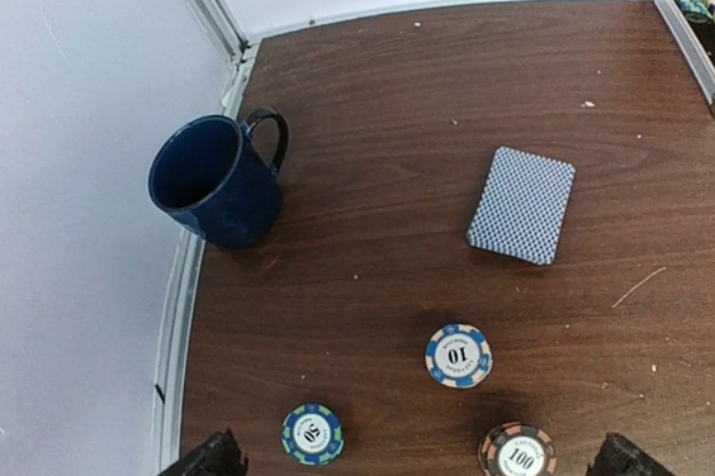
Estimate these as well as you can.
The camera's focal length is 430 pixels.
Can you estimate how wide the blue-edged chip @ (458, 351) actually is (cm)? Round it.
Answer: 4 cm
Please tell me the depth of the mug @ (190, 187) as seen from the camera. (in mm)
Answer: 342 mm
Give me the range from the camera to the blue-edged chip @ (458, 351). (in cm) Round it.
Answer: 26 cm
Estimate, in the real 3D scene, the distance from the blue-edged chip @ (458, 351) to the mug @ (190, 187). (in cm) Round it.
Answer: 27 cm
